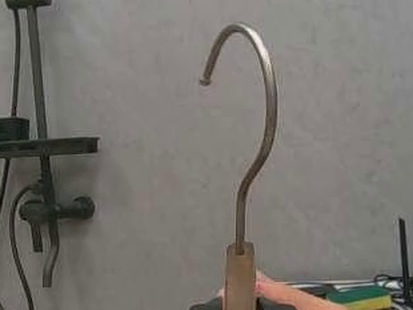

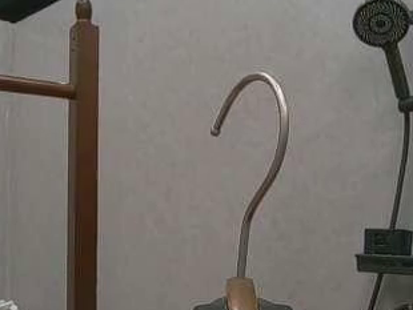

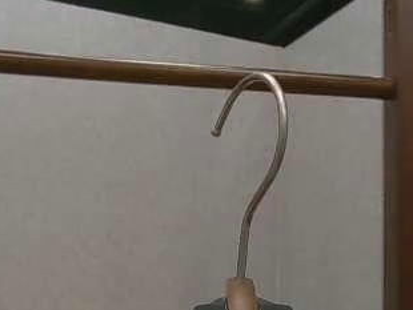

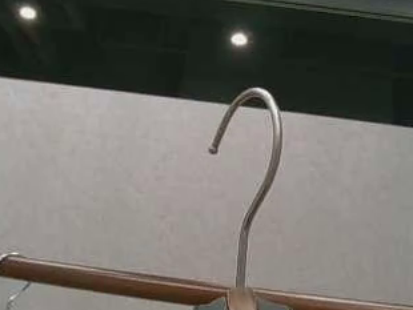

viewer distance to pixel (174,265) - 6.8 feet
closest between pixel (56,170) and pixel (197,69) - pixel (56,170)
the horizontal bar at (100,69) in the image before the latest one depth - 1.7 feet
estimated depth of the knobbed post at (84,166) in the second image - 2.6 feet
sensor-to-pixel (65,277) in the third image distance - 4.9 feet
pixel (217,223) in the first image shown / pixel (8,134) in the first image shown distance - 1.8 feet
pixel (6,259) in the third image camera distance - 4.9 feet
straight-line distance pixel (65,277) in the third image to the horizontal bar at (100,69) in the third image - 3.7 feet
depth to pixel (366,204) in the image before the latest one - 3.9 feet
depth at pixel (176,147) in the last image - 7.2 feet
